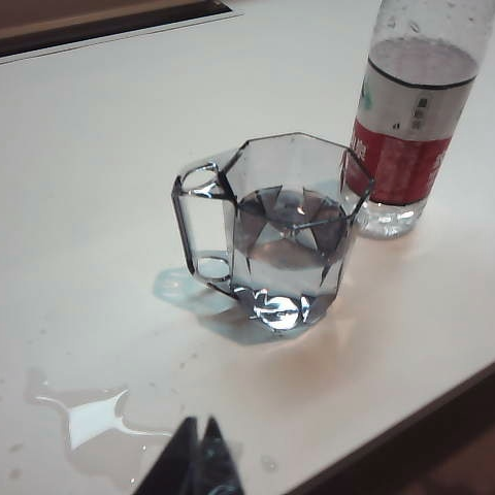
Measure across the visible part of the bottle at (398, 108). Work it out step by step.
Physical span ≈ 6.2 cm
Endpoints: (360, 98), (456, 124)
Span in pixels = √((456 - 360)² + (124 - 98)²) = 99 px
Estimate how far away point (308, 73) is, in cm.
54.1
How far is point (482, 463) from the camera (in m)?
0.27
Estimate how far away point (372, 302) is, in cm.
31.9
